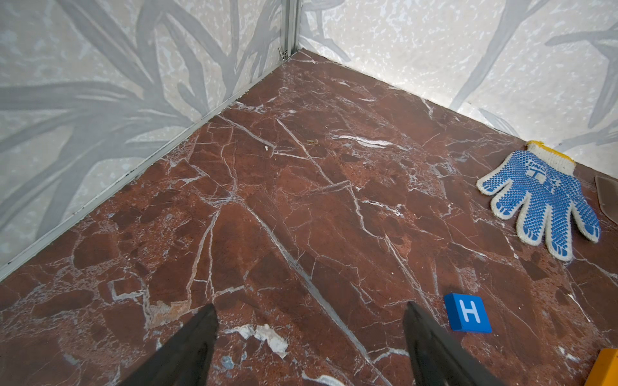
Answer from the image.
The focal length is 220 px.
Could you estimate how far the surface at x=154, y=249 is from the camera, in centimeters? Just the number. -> 21.4
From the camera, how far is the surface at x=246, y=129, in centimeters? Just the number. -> 32.2
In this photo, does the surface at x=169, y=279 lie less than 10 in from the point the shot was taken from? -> yes
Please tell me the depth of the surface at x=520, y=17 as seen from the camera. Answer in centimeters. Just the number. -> 34.1
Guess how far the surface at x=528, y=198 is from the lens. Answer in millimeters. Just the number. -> 316
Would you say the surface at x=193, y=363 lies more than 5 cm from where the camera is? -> yes
